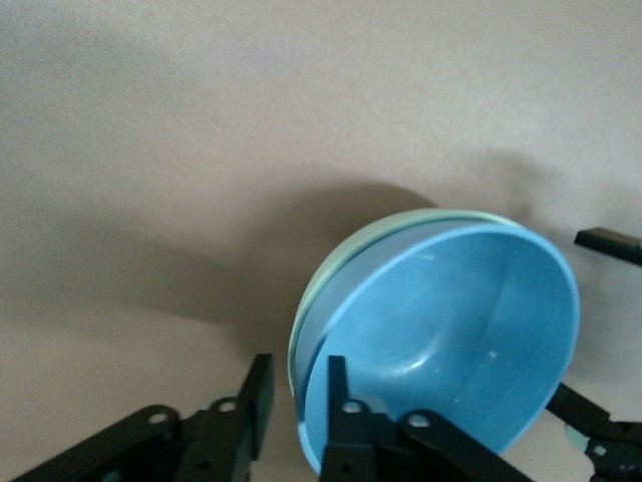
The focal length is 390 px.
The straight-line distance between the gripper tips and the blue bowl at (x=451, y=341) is 10 cm.
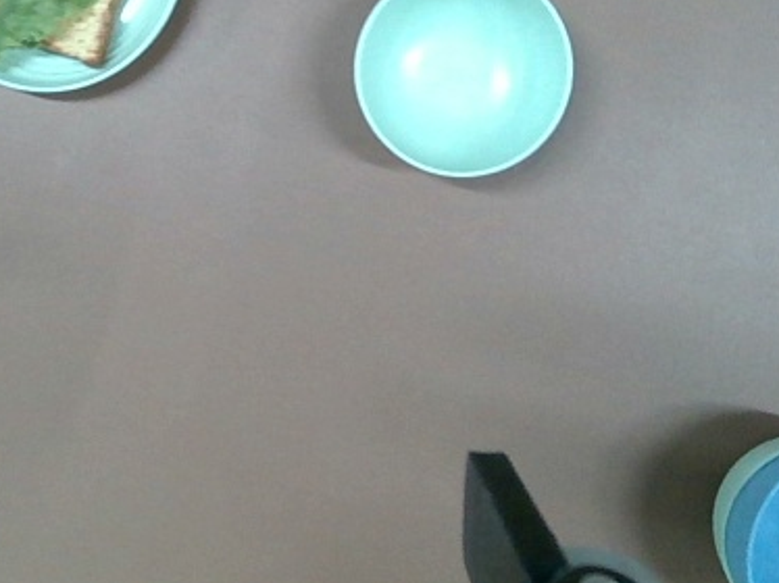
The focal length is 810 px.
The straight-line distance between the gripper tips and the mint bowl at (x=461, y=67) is 43 cm.
